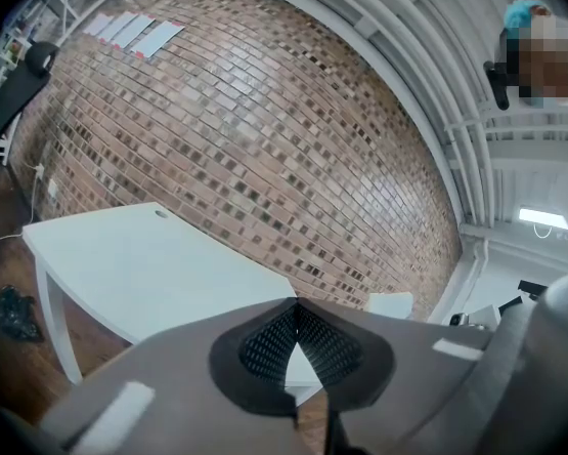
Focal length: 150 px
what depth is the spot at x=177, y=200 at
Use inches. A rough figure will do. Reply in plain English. The camera sees the spot at x=177, y=200 at a depth of 26 inches.
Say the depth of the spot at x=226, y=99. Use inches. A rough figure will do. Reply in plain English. The distance between the camera and the spot at x=226, y=99 comes out to 24 inches.
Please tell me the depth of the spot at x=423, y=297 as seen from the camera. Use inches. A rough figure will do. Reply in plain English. The spot at x=423, y=297 sits 58 inches from the camera.
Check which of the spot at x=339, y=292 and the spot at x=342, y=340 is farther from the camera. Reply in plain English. Between the spot at x=339, y=292 and the spot at x=342, y=340, the one lying at greater depth is the spot at x=339, y=292.
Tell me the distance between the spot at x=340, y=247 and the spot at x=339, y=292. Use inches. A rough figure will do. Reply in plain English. The estimated distance from the spot at x=339, y=292 to the spot at x=340, y=247 is 14 inches.
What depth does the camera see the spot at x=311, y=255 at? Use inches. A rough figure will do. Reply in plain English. The spot at x=311, y=255 is at a depth of 36 inches.
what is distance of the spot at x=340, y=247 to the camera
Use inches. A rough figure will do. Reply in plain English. Measured from the camera, the spot at x=340, y=247 is 37 inches away.
